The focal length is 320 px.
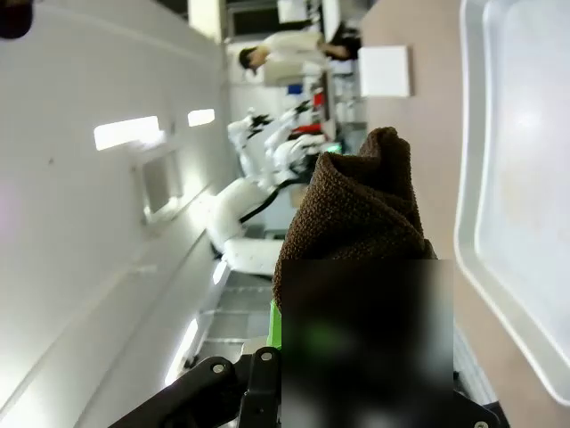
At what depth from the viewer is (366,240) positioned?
0.381ft

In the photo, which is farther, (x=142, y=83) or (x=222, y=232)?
(x=142, y=83)

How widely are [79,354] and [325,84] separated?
8.420ft

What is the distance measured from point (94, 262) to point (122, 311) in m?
0.52

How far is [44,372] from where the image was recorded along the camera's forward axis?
1399 mm

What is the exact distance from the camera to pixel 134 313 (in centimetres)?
252.5

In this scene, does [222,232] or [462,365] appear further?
[222,232]

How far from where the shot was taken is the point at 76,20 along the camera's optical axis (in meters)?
1.69

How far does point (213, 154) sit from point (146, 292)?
8.696 feet

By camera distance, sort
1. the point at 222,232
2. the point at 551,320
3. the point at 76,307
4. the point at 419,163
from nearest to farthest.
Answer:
the point at 551,320 < the point at 419,163 < the point at 222,232 < the point at 76,307

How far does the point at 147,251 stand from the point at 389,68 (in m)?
2.78

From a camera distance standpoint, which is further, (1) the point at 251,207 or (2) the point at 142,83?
(2) the point at 142,83

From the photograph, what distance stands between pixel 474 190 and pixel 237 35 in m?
6.05

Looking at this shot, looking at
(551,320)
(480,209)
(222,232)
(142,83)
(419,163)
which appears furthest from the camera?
(142,83)

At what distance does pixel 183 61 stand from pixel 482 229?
421.3 cm

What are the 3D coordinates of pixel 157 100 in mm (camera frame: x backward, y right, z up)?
(-3090, -1350, 1259)

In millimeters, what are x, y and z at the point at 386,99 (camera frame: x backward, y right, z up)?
(-803, 270, 322)

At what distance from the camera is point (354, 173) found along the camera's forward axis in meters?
0.12

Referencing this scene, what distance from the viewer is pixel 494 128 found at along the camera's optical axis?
1.034 ft

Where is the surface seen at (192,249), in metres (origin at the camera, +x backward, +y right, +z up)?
(-3.942, -1.155, -0.365)

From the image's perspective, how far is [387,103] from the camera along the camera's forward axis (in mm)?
783

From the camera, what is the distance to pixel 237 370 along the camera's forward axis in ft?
0.32

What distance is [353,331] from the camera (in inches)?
3.67
